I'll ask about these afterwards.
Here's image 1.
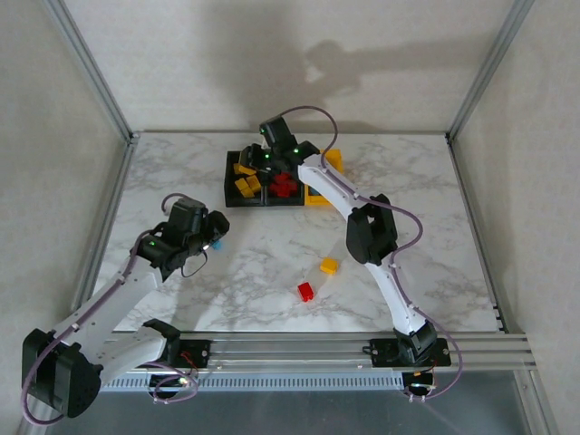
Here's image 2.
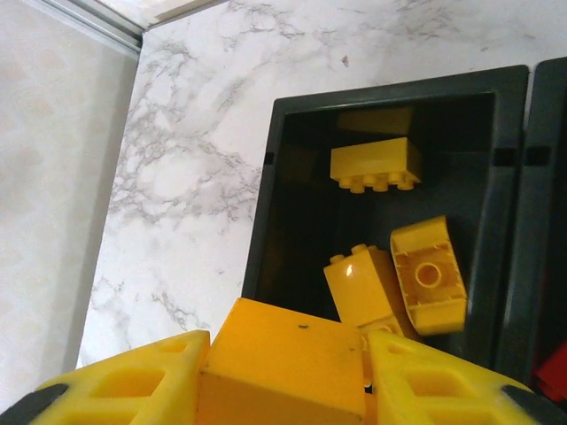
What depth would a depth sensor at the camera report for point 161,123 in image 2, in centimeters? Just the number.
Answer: 41.7
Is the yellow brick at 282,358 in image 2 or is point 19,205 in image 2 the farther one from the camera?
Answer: point 19,205 in image 2
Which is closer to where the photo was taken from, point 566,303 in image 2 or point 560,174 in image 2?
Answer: point 560,174 in image 2
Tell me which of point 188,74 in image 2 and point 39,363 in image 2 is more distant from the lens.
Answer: point 39,363 in image 2
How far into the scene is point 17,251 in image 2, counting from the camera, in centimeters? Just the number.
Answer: 45.3
